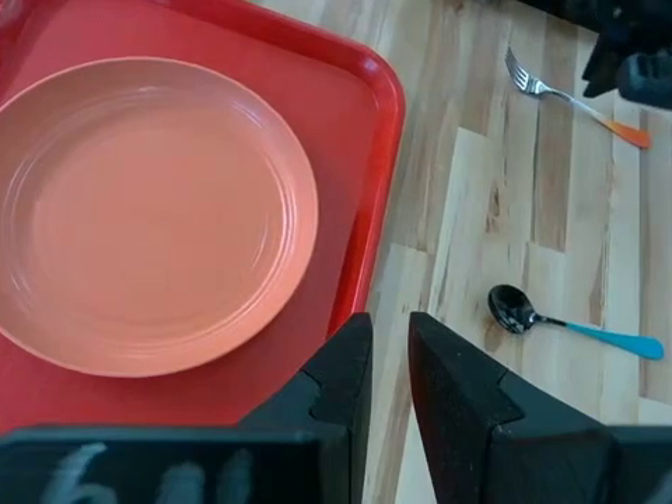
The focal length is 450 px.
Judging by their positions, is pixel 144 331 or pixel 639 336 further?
pixel 639 336

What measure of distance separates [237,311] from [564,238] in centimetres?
33.5

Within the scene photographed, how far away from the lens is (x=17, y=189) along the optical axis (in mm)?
343

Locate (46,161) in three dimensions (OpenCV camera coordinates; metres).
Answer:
(-0.223, -0.070, 0.356)

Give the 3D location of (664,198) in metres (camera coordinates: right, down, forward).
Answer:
(0.378, -0.062, 0.503)

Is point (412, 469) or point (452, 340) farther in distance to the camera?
point (412, 469)

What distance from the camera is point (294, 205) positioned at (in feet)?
1.24

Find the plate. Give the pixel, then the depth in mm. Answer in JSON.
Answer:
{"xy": [133, 210], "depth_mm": 366}

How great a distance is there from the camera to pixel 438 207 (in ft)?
1.43

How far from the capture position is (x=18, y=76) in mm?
385

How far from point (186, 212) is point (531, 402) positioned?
35.0cm

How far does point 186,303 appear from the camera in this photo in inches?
13.87

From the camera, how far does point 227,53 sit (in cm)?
43.4

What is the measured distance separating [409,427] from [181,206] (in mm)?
260

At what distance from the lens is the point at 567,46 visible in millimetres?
544

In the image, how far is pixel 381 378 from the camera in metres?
0.38

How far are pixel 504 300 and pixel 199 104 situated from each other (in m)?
0.32
